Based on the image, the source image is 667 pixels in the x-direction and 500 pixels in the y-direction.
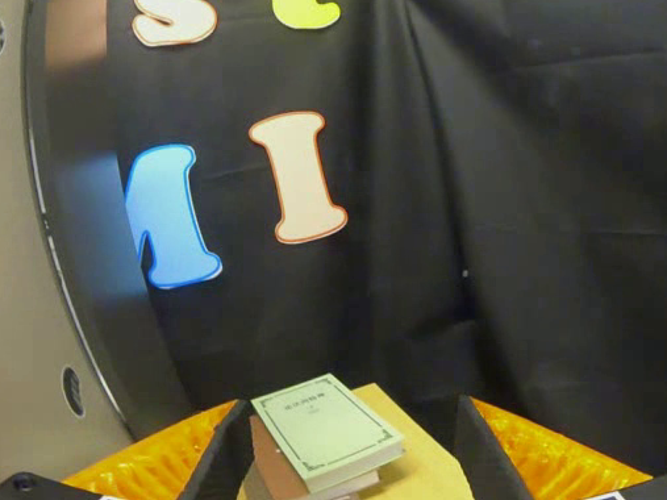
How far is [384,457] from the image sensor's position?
21.03 inches

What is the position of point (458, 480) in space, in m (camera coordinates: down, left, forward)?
(0.412, -0.189, 0.544)

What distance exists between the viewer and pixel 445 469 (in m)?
0.579

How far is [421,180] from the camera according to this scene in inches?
36.33

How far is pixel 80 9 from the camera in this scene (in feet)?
1.141

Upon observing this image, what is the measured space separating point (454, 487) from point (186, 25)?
3.592ft

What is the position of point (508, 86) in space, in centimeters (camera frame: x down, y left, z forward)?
(-37.6, -35.4, 74.0)

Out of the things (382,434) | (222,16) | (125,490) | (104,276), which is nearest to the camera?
(125,490)

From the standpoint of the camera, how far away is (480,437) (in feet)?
0.372

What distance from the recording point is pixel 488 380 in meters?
0.924

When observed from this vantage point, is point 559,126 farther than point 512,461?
Yes

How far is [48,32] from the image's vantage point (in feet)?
0.834

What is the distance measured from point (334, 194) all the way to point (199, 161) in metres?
0.309

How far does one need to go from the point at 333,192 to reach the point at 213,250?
0.300 m

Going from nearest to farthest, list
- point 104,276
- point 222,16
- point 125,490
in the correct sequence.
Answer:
point 125,490
point 104,276
point 222,16

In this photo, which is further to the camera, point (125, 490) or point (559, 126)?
point (559, 126)

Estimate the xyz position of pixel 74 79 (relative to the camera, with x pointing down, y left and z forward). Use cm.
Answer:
(-19.9, 27.7, 34.8)

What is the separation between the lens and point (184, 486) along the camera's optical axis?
0.090m

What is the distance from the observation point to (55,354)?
25.5cm

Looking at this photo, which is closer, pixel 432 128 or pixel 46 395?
pixel 46 395

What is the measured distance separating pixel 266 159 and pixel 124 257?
447 mm

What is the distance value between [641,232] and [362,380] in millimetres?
762

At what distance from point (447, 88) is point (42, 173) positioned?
81.3 cm
